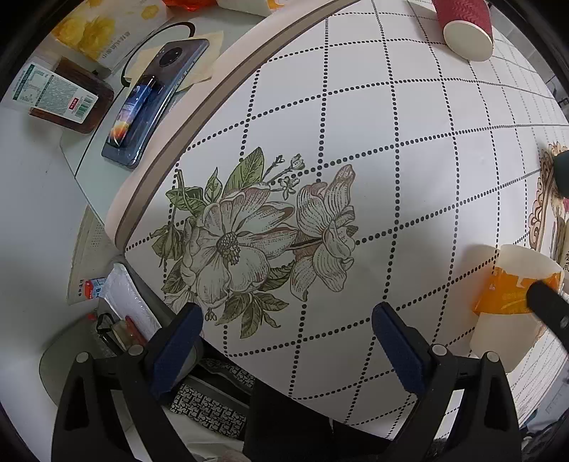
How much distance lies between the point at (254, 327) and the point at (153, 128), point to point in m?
That's roughly 0.203 m.
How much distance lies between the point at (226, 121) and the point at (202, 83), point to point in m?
That's roughly 0.059 m.
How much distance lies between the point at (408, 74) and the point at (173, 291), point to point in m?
That's roughly 0.288 m.
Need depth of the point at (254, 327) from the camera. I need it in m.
Around 0.158 m.
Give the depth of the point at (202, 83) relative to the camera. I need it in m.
Roughly 0.155 m from the viewpoint.
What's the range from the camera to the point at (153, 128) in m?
The depth is 0.162 m.
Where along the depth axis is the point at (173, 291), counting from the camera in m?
Approximately 0.164 m.
